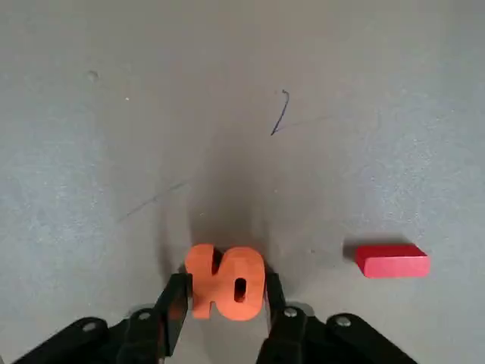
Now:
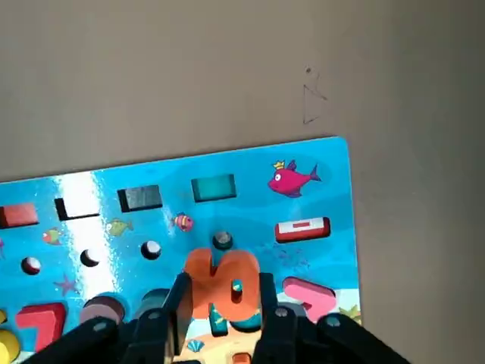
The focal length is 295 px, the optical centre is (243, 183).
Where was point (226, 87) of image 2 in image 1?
out of view
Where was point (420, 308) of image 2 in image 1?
out of view
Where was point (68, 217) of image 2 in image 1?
out of view
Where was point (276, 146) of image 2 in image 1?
out of view
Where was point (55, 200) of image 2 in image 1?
out of view
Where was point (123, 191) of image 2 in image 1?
out of view
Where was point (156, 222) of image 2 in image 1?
out of view
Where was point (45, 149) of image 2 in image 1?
out of view
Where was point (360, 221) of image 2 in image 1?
out of view
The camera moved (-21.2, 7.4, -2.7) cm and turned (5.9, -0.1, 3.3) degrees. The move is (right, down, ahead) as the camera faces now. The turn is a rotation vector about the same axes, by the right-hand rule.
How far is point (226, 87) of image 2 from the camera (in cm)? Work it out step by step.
In image 1: out of view, so can't triangulate
Estimated depth ~ 17.0 cm
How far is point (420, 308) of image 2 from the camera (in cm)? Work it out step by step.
In image 1: out of view, so can't triangulate
Estimated depth ~ 19.5 cm
